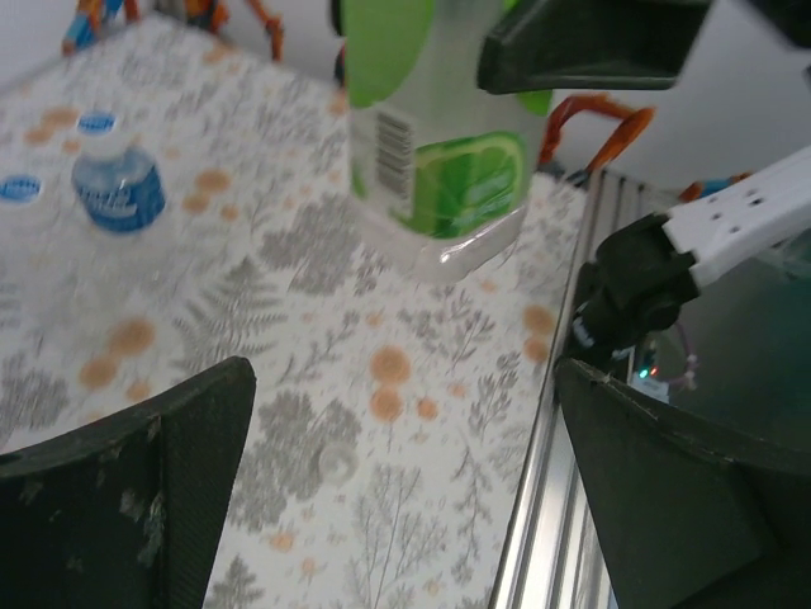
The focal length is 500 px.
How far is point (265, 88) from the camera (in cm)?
69.7
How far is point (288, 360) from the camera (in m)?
0.46
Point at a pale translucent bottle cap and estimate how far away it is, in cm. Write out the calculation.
Location: (336, 459)
Endpoints: (338, 442), (338, 485)
Apparent size = 485 − 442 = 43 px
True size ≈ 3.5 cm
Depth = focal length × true size ÷ apparent size = 500 × 3.5 ÷ 43 = 40.7 cm
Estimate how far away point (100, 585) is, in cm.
7.7
